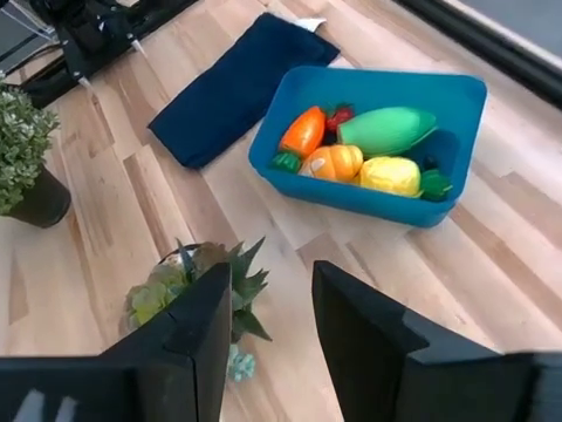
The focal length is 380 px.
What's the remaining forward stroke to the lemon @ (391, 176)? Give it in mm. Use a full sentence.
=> For the fingertips to be even with the lemon @ (391, 176), the arm must advance 222 millimetres.
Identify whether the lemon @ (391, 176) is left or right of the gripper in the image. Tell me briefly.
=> Measured against the claw, the lemon @ (391, 176) lies right.
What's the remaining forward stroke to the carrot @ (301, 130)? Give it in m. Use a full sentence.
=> The forward offset of the carrot @ (301, 130) from the gripper's fingertips along the gripper's pointing direction is 0.31 metres.
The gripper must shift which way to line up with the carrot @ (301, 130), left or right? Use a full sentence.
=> To reach the carrot @ (301, 130), the hand has to go right.
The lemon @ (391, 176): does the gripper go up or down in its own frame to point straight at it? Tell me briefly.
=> Move down.
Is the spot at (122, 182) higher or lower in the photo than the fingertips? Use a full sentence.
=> In the photo, the spot at (122, 182) appears higher than the fingertips.
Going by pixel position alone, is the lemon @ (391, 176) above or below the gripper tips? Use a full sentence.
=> In the frame, the lemon @ (391, 176) is above the gripper tips.
